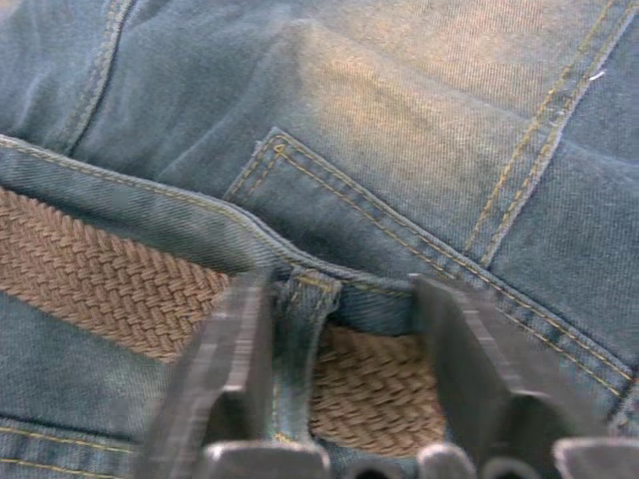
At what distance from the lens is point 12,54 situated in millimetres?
175

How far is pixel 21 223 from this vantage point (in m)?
0.116

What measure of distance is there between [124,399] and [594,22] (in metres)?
0.197

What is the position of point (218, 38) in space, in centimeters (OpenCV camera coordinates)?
(-4.1, -8.1, 15.5)

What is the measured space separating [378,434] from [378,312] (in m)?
0.028

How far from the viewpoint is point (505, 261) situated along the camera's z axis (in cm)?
11.8

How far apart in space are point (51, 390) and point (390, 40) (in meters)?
0.162

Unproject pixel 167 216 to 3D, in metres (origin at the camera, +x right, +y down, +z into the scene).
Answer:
(-0.045, -0.007, 0.114)

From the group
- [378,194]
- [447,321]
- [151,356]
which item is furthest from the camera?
[378,194]

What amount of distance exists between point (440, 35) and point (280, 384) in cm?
13.5

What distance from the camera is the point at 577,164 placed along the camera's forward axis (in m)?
0.119

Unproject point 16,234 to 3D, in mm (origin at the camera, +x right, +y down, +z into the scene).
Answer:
(-90, -2, 114)

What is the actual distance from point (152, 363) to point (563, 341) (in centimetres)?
11.5

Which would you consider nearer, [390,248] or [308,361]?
[308,361]

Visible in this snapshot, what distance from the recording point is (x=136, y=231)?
118mm

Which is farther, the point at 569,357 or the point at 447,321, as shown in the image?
the point at 569,357

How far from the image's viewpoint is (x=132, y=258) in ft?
0.355

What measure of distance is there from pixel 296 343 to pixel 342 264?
39 millimetres

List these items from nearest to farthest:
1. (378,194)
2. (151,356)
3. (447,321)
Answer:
(447,321)
(151,356)
(378,194)

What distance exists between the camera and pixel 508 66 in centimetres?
13.7

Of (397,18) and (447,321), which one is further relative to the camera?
(397,18)

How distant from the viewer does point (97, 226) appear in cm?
12.2

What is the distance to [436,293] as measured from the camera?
0.086 m
